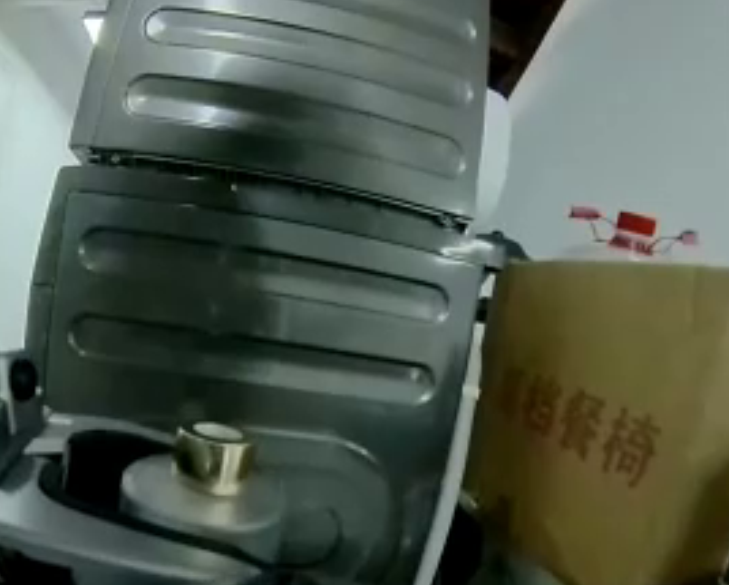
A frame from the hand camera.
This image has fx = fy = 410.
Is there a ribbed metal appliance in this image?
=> yes
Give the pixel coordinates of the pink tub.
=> I can't answer that: there isn't a pink tub in the photo.
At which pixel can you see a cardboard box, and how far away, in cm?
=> (659, 425), 42cm
